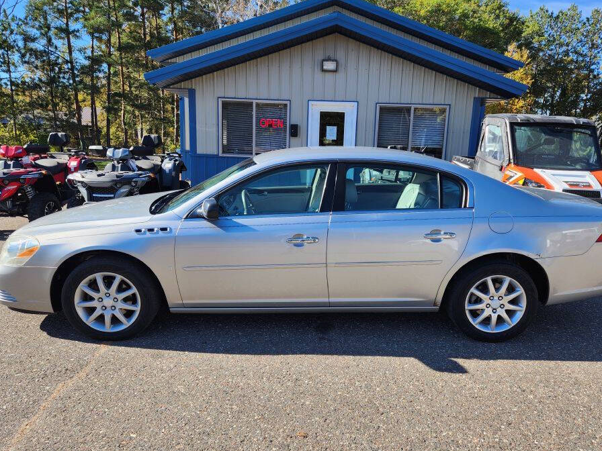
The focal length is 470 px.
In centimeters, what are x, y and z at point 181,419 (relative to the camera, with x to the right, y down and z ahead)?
(-72, 117, 282)

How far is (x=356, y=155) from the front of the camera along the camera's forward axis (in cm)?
400

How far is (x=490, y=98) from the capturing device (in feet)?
35.7

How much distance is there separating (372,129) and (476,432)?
8.56 metres

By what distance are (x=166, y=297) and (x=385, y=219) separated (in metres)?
1.89

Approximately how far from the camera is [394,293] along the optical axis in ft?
12.5

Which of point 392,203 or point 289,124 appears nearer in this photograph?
point 392,203

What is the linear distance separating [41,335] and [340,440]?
274 cm

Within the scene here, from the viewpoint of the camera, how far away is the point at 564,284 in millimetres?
3825

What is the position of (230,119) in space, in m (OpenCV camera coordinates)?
(-1.55, -2.34, 10.45)

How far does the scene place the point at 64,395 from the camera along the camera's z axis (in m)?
3.08

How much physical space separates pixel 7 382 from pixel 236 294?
65.2 inches

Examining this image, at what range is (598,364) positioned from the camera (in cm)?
354

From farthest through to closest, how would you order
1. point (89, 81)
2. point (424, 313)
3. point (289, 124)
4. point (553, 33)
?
point (553, 33)
point (89, 81)
point (289, 124)
point (424, 313)

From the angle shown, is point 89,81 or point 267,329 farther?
point 89,81

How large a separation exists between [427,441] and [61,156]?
9.38m

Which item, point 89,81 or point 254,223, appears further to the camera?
point 89,81

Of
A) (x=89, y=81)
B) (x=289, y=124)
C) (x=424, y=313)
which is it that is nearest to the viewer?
(x=424, y=313)

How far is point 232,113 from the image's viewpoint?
1044 cm

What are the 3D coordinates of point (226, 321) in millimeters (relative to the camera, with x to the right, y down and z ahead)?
(-682, 875, 4299)

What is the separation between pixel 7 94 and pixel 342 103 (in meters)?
28.4

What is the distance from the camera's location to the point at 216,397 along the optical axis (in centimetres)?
307

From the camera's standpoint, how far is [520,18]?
4030 cm
